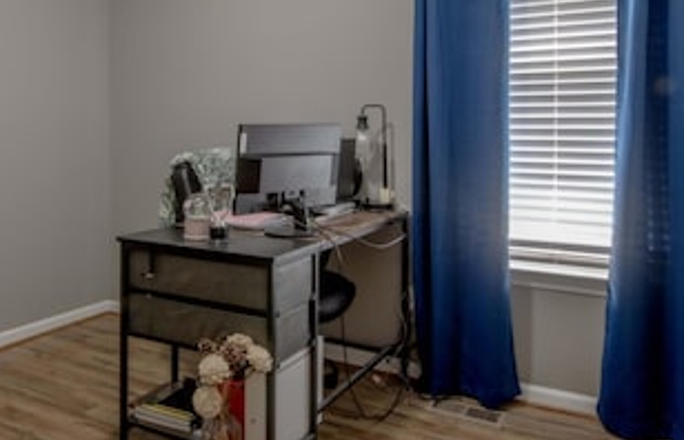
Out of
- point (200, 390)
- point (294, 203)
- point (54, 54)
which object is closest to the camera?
point (200, 390)

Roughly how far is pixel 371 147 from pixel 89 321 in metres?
2.15

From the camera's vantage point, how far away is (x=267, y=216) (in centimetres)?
262

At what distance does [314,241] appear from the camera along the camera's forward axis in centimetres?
224

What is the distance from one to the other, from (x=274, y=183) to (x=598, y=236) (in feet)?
4.80

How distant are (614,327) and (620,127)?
801 mm

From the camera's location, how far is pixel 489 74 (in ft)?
9.29

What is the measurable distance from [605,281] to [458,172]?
2.48 ft

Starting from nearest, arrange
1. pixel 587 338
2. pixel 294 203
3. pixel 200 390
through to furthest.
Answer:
pixel 200 390 → pixel 294 203 → pixel 587 338

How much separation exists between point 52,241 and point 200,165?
1504 millimetres

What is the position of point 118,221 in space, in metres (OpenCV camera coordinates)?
(-1.50, 0.00, 4.07)

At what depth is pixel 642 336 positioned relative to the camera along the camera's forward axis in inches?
107

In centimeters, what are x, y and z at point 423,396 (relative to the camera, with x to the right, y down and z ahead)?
(35, 80, 307)

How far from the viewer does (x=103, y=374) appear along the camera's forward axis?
3.12 meters

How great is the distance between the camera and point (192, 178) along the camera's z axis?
8.54ft

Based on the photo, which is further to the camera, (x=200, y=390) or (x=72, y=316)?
(x=72, y=316)

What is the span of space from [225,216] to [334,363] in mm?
1369

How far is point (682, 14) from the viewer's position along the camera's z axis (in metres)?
2.50

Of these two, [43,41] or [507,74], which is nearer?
[507,74]

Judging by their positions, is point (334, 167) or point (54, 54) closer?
point (334, 167)

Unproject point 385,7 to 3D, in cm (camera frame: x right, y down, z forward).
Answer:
(20, -107, 314)

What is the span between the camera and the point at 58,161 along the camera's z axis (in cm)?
368

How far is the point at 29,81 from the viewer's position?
344cm
